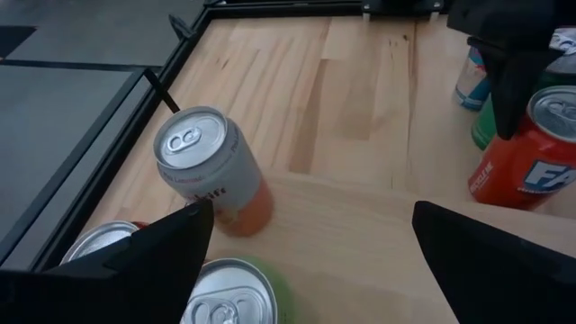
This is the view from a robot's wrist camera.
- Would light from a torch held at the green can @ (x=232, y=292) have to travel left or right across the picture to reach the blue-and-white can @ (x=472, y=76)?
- right
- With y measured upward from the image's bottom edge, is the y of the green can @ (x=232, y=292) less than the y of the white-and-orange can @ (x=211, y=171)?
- yes
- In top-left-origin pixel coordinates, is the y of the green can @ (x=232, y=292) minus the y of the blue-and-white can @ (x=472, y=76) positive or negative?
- positive
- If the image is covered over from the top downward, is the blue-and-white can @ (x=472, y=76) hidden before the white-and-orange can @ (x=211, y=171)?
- yes
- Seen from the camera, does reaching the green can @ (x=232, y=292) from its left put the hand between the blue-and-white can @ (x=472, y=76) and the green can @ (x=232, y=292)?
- no
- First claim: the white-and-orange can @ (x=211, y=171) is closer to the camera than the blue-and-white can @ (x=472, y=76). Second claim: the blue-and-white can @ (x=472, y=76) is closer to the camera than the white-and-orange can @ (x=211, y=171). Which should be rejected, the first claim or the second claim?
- the second claim
